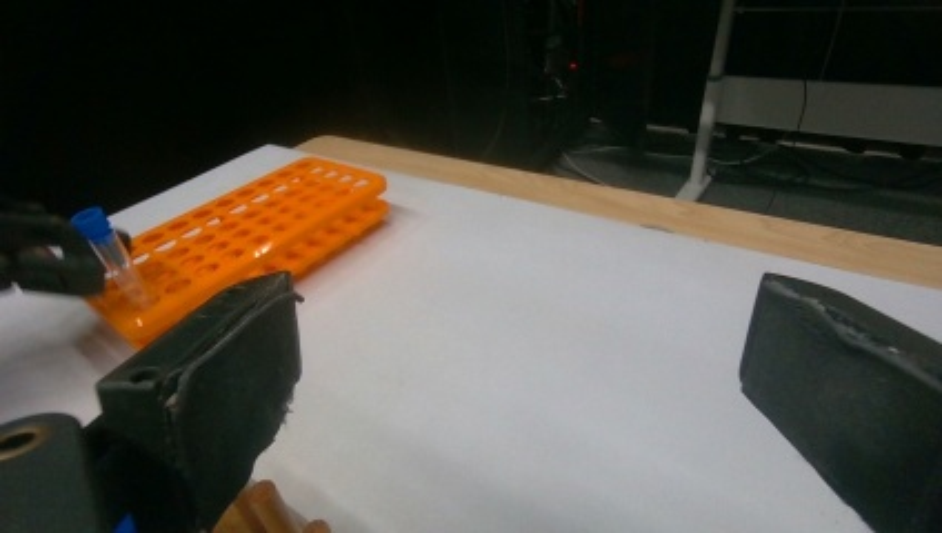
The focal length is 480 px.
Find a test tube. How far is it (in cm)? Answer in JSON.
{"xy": [89, 220], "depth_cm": 28.1}
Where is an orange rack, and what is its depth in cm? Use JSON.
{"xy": [289, 218], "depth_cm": 40.6}
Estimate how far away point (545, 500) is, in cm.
23.9
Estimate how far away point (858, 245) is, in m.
0.41
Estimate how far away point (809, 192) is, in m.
1.64
